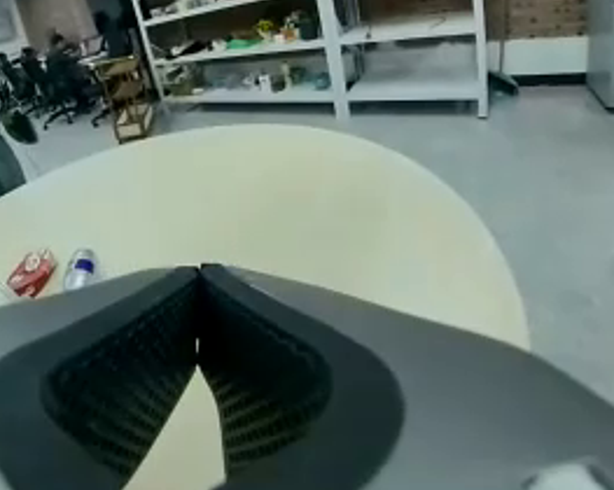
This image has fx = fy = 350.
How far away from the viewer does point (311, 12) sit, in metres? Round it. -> 2.60 m
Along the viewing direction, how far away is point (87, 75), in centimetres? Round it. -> 361 cm
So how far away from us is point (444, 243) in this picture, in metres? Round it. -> 0.44 m
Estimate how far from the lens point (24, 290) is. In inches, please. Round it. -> 16 in
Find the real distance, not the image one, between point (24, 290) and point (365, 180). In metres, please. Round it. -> 0.52 m
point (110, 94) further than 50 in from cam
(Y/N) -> Y
